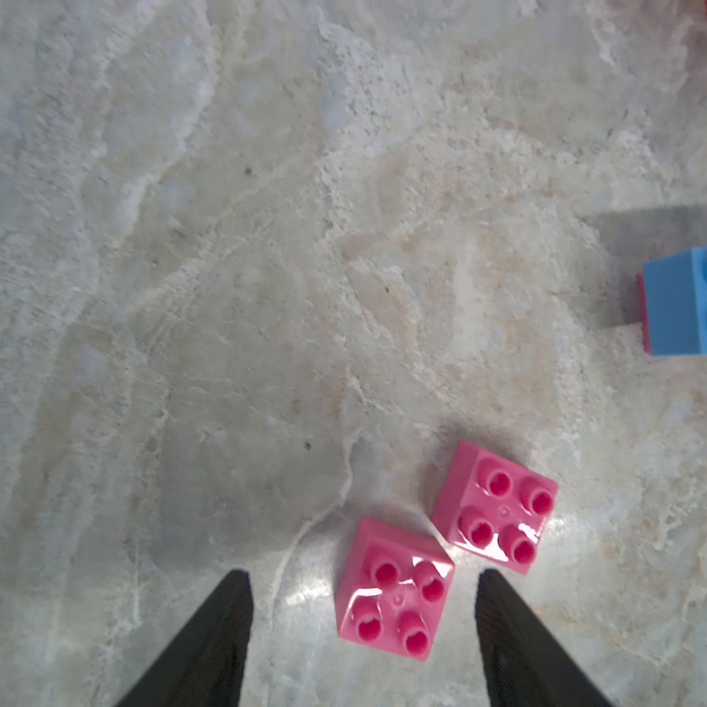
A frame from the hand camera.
**Question:** How far must the arm move sideways so the gripper is aligned with the pink brick seen at (391, 595)?
**Answer:** right: 0.8 centimeters

**Question:** To point directly at the pink brick seen at (391, 595), which way does the arm need to shift in the wrist camera view, upward or downward?
**Answer:** down

**Question:** Given the gripper's current pointing direction, how far ahead of the fingertips is the pink brick seen at (391, 595)?
**Answer:** about 2.0 centimeters

